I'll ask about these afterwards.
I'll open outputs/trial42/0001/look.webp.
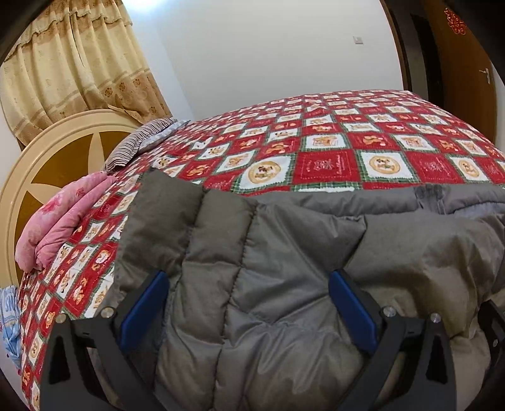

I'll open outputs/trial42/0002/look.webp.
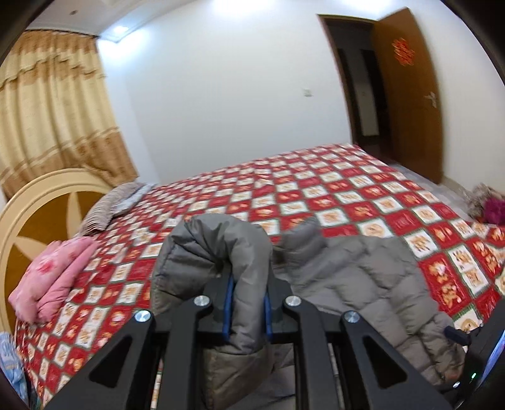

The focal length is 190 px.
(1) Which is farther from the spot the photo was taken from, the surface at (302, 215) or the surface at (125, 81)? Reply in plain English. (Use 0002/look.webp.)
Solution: The surface at (125, 81) is further away.
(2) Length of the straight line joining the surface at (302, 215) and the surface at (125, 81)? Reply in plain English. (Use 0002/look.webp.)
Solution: approx 2.68 metres
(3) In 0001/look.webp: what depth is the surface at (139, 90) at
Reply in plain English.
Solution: Maybe 1.23 metres.
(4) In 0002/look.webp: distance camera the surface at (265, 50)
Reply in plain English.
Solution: 1.51 metres, roughly.
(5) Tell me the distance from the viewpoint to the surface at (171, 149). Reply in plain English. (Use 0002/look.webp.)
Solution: The surface at (171, 149) sits about 2.14 metres away.
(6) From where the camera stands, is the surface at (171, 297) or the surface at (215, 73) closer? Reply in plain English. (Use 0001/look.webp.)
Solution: The nearer one is the surface at (171, 297).
